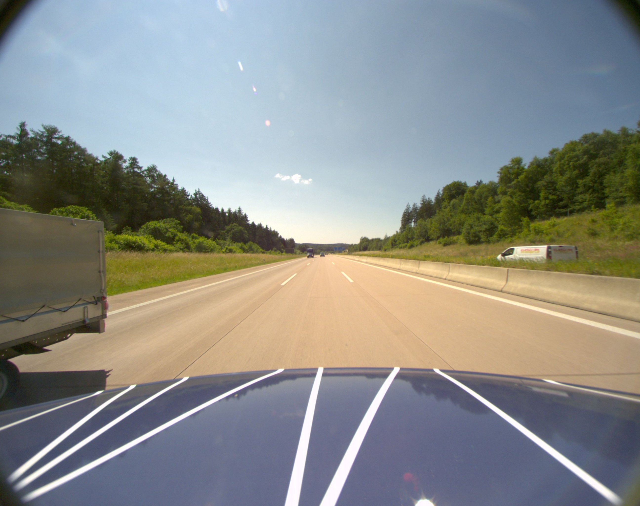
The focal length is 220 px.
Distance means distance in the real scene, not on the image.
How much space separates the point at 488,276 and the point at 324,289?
6.37 meters

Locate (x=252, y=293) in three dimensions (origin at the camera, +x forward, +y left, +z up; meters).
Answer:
(9.62, 2.93, -1.63)

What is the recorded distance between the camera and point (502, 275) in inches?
308

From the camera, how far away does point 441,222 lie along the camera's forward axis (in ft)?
245

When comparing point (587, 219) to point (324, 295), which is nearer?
point (324, 295)

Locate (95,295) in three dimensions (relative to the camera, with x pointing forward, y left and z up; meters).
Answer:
(3.22, 3.23, -0.56)

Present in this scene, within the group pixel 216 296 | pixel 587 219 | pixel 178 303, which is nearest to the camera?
pixel 178 303

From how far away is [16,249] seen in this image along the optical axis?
7.92 feet

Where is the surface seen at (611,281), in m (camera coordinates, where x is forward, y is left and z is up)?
(5.11, -6.60, -0.58)

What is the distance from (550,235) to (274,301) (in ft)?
154

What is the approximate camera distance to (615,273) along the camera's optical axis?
537 cm

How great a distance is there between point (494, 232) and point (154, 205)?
87.5 metres

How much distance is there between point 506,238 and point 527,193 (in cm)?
1690

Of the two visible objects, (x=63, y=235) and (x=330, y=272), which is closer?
(x=63, y=235)

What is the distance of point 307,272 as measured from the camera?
19.0 m

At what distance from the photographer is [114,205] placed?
53632mm

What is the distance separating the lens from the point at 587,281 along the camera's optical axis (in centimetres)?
541

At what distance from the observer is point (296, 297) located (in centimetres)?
843

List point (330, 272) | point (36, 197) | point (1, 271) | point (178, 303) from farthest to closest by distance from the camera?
point (36, 197)
point (330, 272)
point (178, 303)
point (1, 271)

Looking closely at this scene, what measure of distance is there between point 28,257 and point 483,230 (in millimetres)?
59489

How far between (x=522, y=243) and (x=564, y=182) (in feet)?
61.0

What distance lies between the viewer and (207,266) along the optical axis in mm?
22830

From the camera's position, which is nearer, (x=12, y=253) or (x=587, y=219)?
(x=12, y=253)
